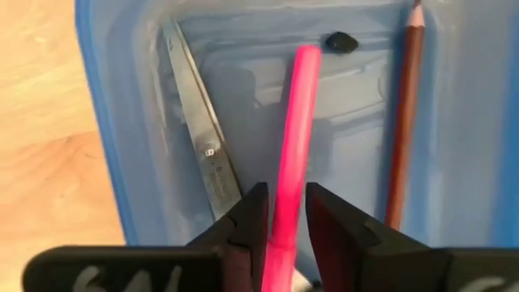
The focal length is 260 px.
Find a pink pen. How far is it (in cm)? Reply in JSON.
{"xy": [293, 139], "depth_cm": 10.0}
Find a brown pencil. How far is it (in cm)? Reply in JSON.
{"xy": [402, 122], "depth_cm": 11.3}
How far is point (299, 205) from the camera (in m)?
0.10
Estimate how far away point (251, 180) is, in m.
0.11
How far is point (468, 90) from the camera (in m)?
0.12
